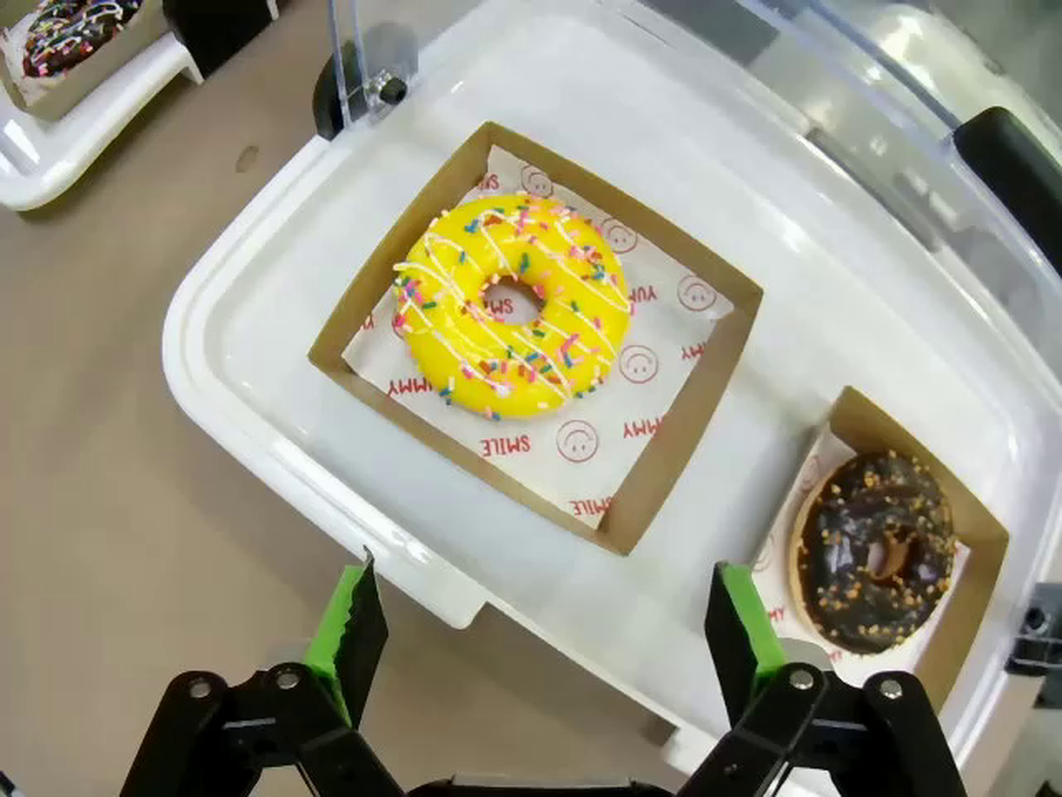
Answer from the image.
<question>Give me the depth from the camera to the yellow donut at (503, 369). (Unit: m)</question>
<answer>About 0.219 metres</answer>
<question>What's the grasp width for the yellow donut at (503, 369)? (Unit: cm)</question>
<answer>About 8.7 centimetres</answer>
